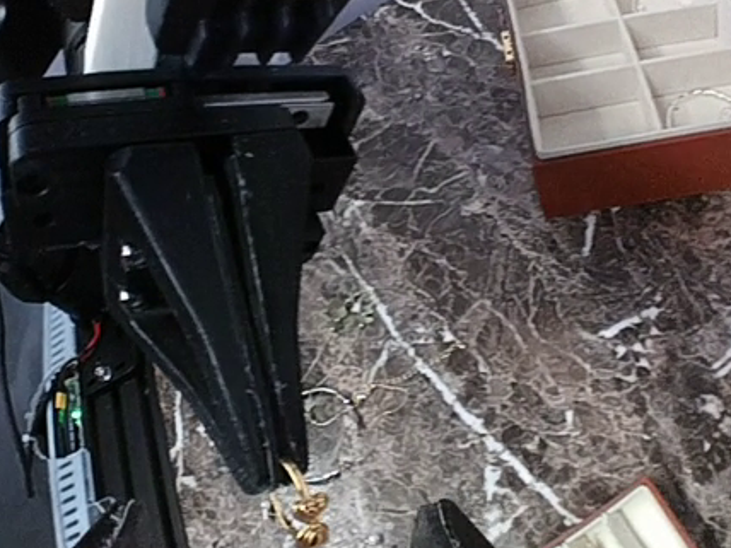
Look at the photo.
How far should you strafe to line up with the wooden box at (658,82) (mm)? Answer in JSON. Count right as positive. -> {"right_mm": 263}
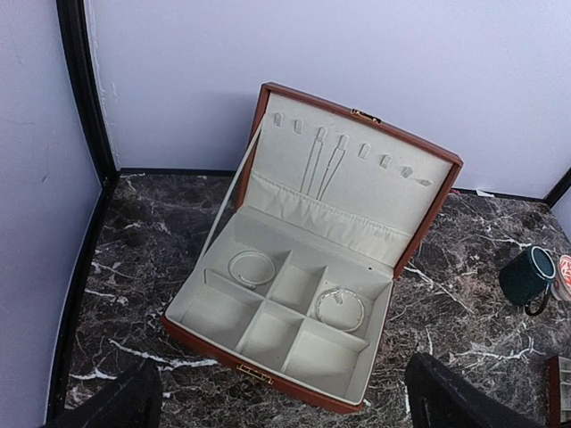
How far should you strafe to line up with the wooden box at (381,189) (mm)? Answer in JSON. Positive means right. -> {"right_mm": 115}
